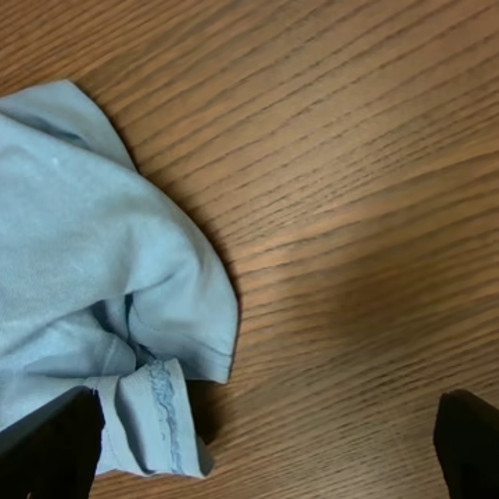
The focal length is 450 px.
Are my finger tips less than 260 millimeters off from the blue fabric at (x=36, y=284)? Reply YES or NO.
YES

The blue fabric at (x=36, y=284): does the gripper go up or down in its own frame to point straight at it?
down

